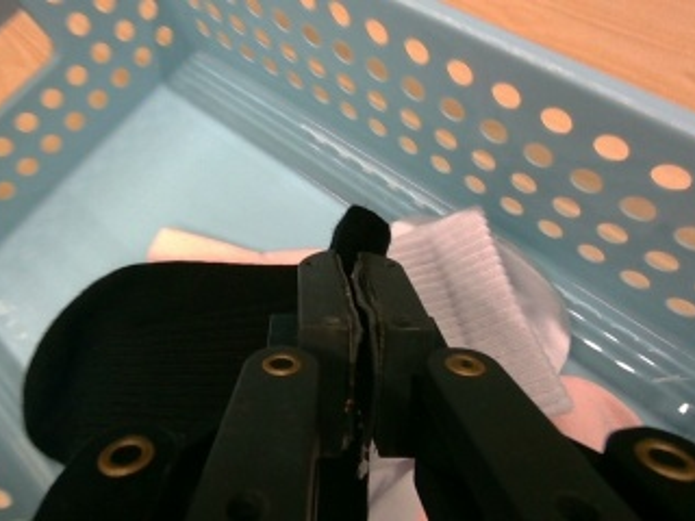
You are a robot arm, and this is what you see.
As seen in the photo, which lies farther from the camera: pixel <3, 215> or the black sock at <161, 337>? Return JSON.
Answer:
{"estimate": "pixel <3, 215>"}
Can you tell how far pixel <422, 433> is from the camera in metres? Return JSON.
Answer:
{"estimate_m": 0.078}
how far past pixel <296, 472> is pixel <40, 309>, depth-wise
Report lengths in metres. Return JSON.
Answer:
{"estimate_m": 0.147}
